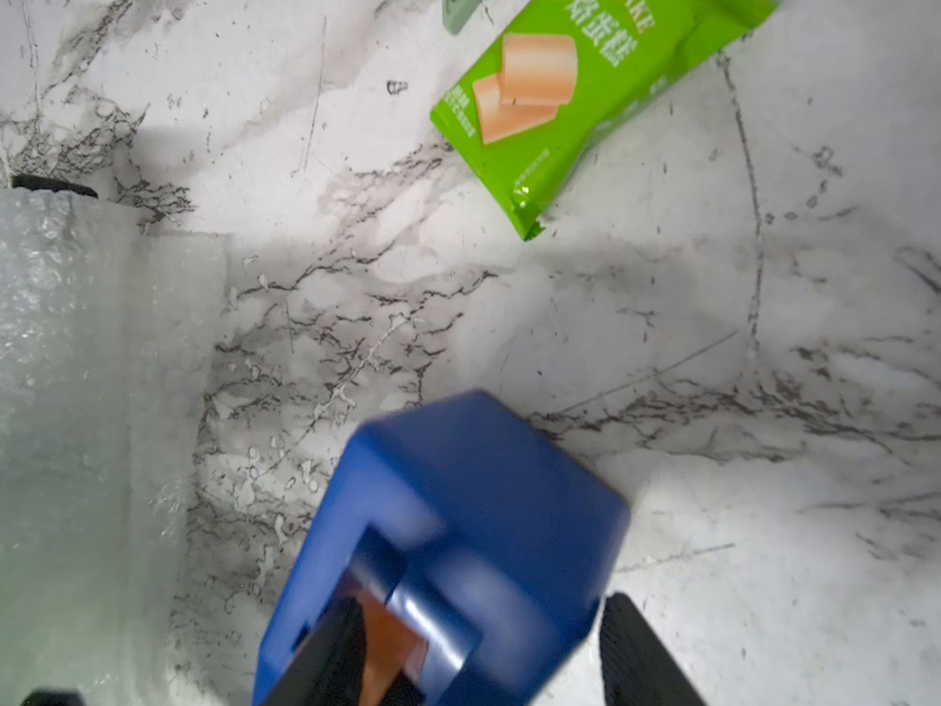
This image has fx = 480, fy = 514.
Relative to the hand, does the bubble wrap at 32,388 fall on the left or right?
left

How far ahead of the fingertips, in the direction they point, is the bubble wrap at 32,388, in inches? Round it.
5 inches

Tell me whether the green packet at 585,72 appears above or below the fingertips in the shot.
above

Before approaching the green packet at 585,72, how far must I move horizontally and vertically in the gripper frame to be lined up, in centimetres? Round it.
right 3 centimetres, up 9 centimetres

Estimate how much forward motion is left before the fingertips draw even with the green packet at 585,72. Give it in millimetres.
84 millimetres

